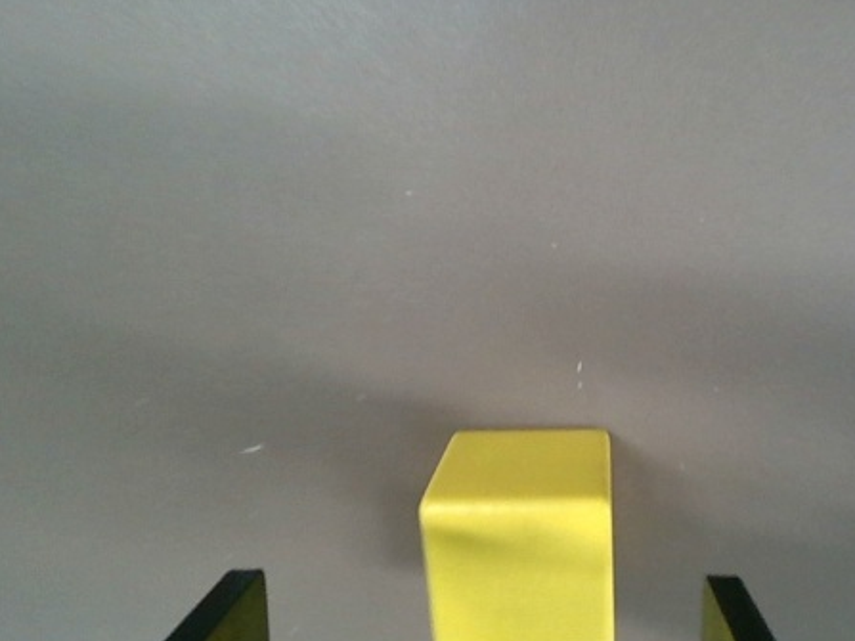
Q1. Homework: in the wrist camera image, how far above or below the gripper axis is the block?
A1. Nudge it 1.0 centimetres up.

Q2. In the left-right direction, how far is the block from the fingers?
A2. Approximately 0.5 centimetres right.

